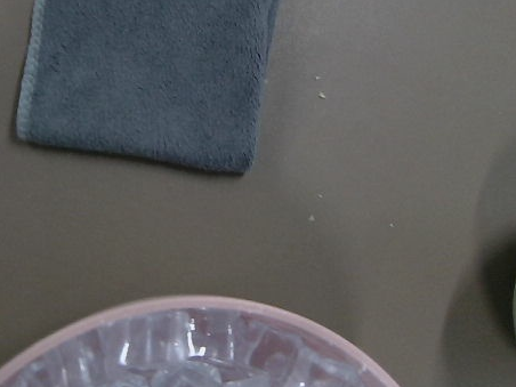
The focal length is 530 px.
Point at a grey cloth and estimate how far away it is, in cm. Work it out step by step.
Position in the image: (146, 55)
Endpoints: (33, 13), (268, 53)
Size in pixels = √((268 − 33)² + (53 − 13)²) = 238 px
True size ≈ 12.4 cm
Depth = focal length × true size / size in pixels = 530 × 12.4 / 238 = 27.6 cm
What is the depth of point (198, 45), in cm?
28.0
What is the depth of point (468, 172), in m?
0.31
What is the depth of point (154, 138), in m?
0.27
